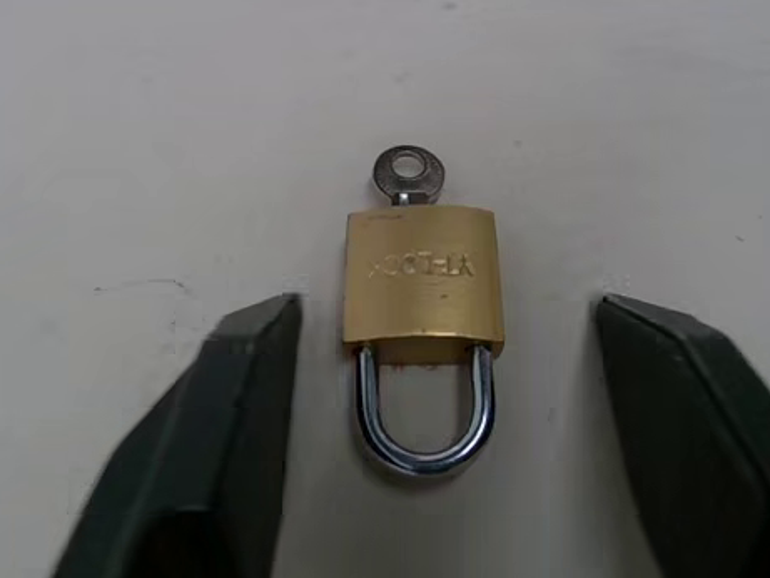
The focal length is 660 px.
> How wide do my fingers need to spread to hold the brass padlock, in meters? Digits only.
0.022
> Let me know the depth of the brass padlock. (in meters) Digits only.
0.095
